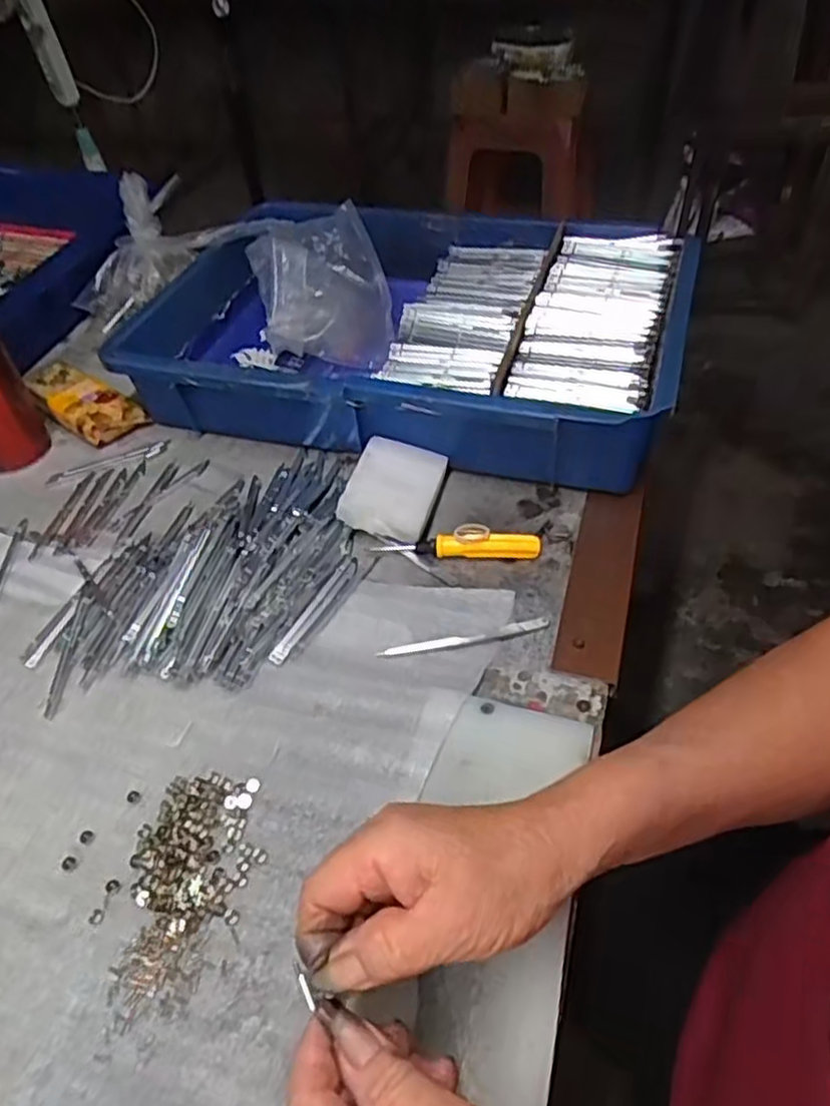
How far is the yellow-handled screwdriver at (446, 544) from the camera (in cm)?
50.1
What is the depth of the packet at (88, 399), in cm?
62.3
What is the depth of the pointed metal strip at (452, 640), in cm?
45.2
